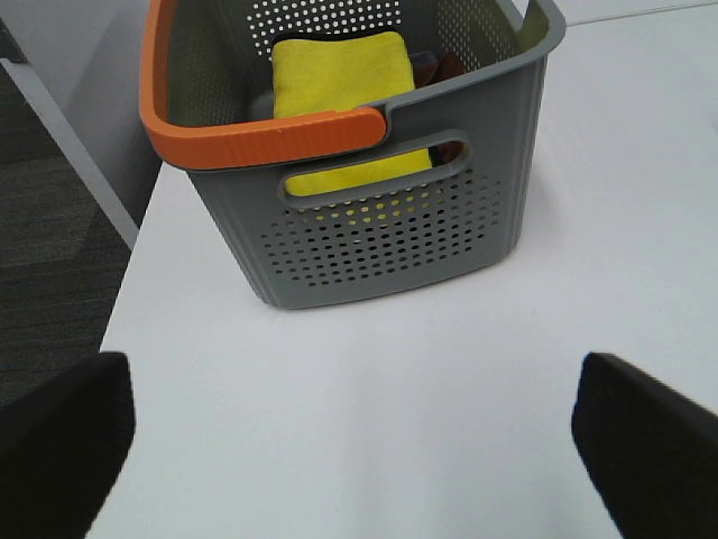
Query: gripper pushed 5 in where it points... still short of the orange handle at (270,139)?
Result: Yes
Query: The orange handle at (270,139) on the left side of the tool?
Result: Yes
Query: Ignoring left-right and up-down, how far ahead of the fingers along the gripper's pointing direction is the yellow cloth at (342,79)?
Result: 17.5 in
